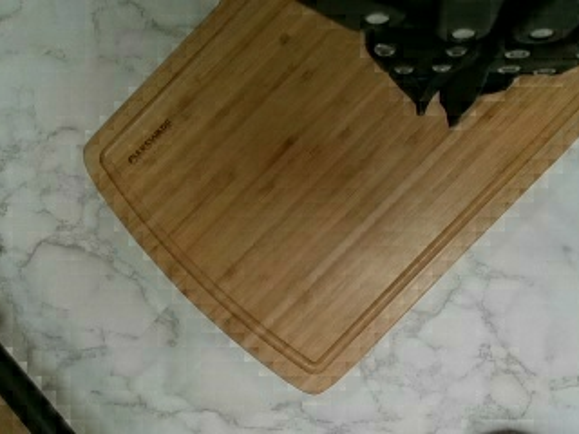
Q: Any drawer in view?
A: no
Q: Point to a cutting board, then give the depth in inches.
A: (321, 208), 18.8 inches
